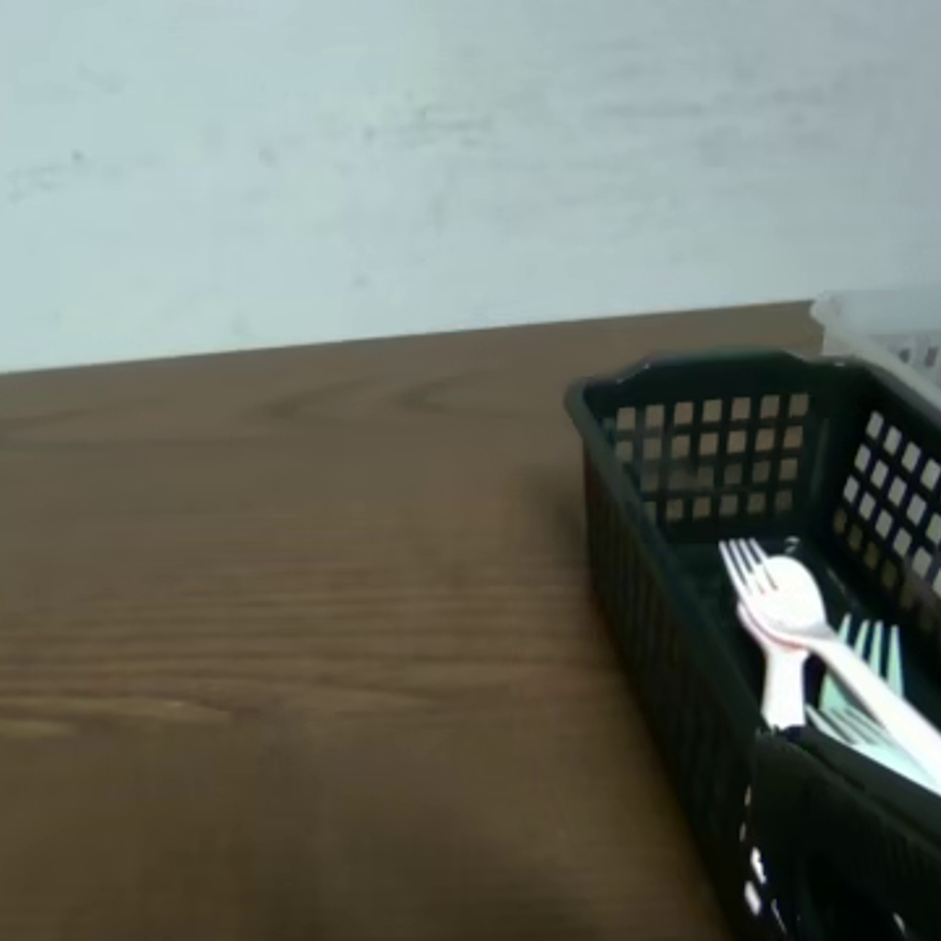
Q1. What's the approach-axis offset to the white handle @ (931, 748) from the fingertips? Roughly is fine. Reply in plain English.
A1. 133 mm from the fingertips.

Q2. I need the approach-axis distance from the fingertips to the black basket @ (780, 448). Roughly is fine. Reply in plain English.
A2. 255 mm from the fingertips.

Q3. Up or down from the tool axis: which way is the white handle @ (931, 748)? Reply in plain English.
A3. Go down.

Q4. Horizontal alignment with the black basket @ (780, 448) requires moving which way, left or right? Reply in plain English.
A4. My answer: right.

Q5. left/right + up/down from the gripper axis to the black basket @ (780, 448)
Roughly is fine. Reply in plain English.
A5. Go 182 mm right and 76 mm down.

